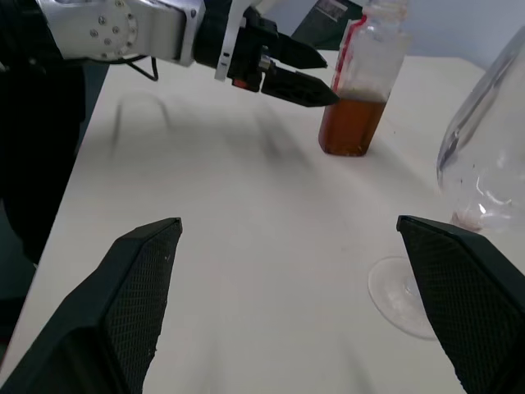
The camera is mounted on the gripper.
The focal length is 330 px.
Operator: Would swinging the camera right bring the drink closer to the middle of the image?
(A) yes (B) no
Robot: A
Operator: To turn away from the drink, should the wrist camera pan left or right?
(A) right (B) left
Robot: B
